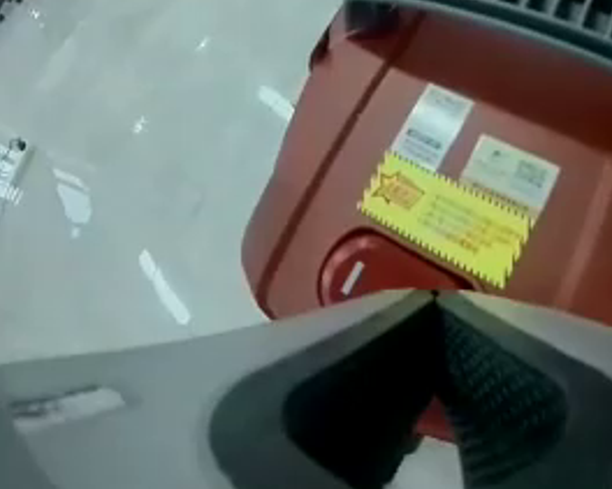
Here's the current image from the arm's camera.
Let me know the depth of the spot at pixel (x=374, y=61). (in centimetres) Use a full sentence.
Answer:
The spot at pixel (x=374, y=61) has a depth from the camera of 12.8 cm.
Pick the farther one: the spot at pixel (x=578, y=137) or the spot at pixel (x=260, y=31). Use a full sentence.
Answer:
Between the spot at pixel (x=578, y=137) and the spot at pixel (x=260, y=31), the object deeper in the scene is the spot at pixel (x=260, y=31).
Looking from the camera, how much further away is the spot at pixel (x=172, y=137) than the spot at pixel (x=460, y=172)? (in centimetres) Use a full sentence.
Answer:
The difference in camera distance, the spot at pixel (x=172, y=137) minus the spot at pixel (x=460, y=172), is 71.9 cm.
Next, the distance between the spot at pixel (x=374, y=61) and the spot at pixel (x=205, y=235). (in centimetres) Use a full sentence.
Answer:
The spot at pixel (x=374, y=61) and the spot at pixel (x=205, y=235) are 64.3 cm apart.
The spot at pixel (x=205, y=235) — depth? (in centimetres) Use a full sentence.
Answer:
In camera coordinates, the spot at pixel (x=205, y=235) has a depth of 73.0 cm.
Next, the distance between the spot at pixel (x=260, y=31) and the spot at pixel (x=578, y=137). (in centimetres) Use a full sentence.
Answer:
As the crow flies, the spot at pixel (x=260, y=31) to the spot at pixel (x=578, y=137) is 84.5 cm.
